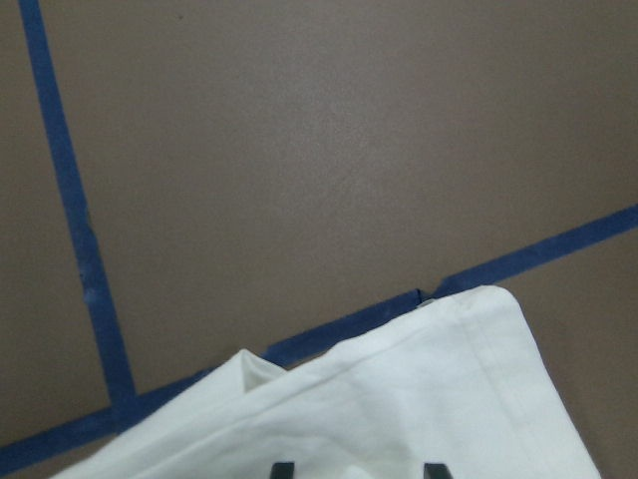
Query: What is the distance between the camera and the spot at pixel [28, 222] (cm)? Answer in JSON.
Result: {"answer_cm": 20.0}
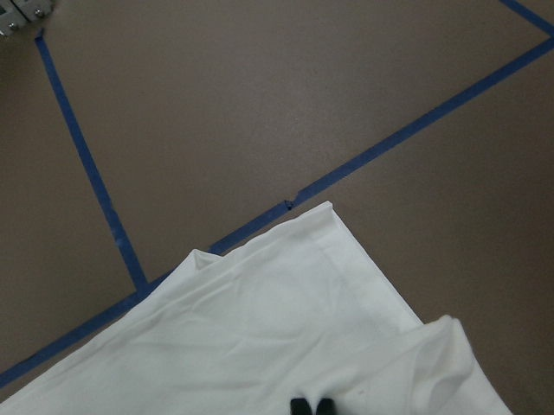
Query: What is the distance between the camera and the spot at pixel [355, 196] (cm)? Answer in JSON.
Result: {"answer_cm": 30.1}
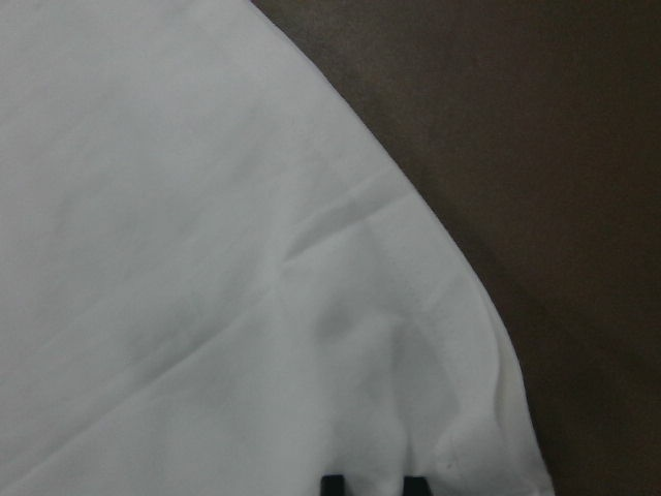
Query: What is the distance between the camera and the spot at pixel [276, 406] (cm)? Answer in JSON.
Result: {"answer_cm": 17.1}
